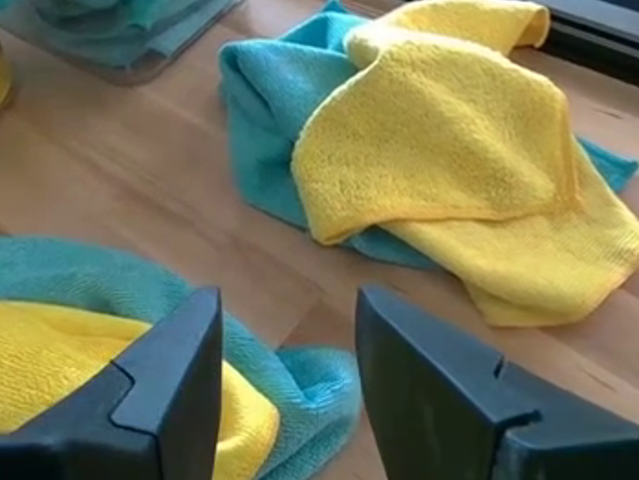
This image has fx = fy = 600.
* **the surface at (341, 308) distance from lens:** 0.319 m
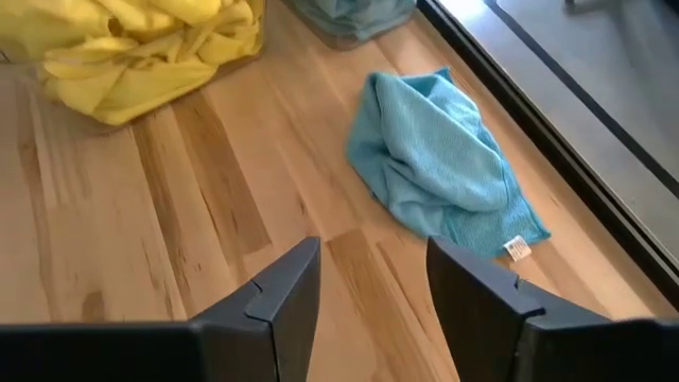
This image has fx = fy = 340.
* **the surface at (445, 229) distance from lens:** 0.339 m
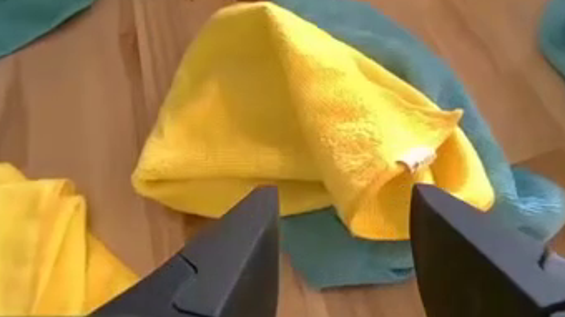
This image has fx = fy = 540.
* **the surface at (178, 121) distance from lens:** 0.350 m
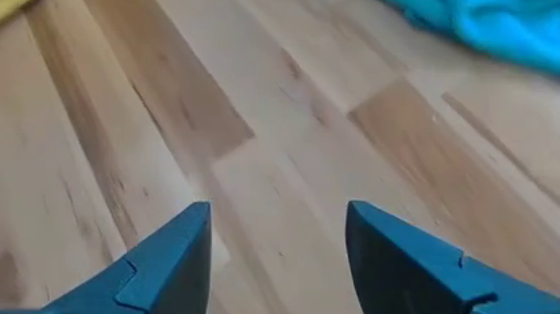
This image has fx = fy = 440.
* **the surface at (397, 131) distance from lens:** 0.225 m
